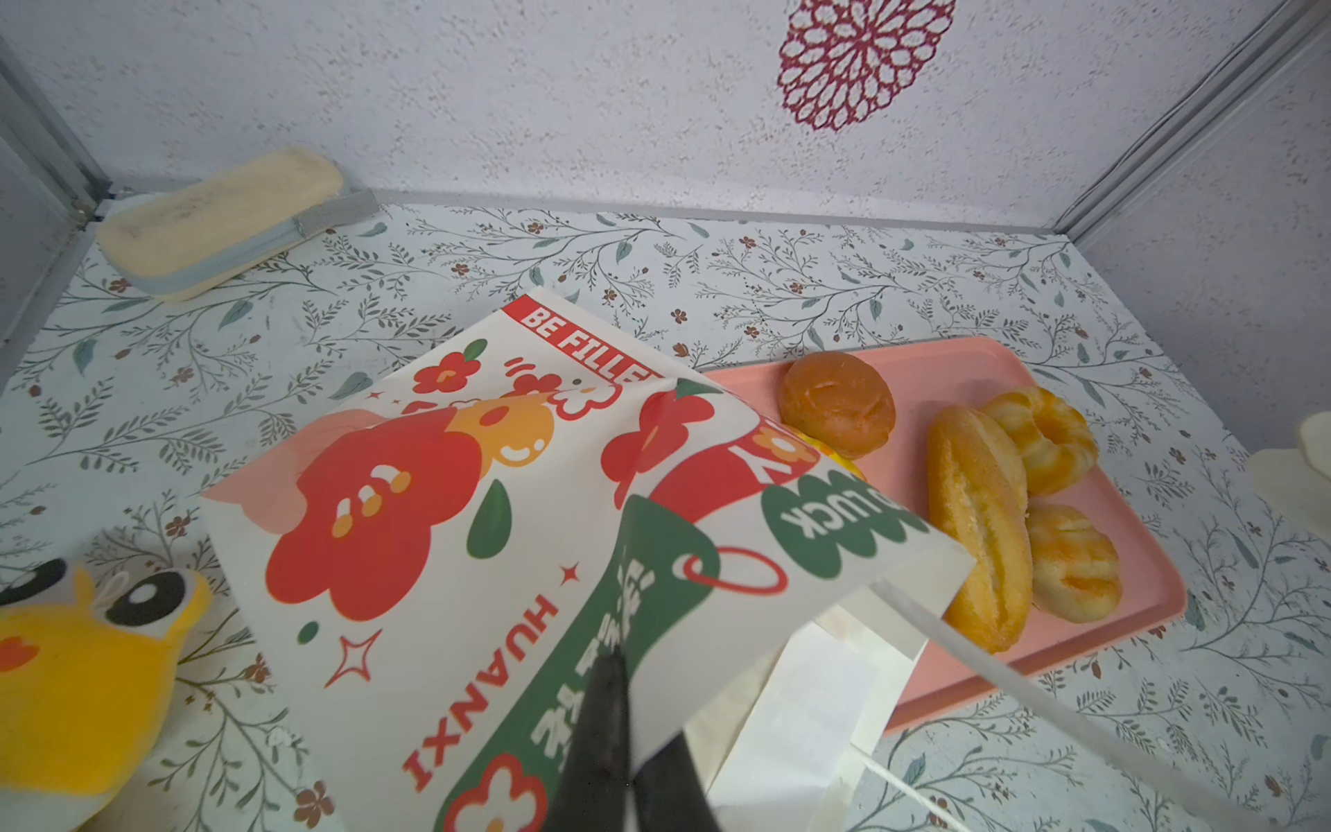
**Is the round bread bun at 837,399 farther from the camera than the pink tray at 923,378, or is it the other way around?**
pink tray

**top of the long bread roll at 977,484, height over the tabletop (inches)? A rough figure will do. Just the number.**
2

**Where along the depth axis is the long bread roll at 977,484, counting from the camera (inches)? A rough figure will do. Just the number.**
14

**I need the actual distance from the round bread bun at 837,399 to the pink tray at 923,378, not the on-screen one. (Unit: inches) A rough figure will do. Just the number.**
6

